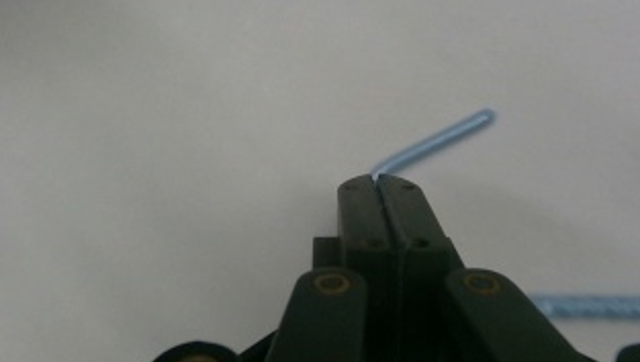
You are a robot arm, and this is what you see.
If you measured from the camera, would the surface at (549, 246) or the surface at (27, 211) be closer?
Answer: surface at (549, 246)
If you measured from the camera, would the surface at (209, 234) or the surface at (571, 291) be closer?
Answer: surface at (571, 291)
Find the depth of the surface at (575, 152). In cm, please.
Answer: 12.4
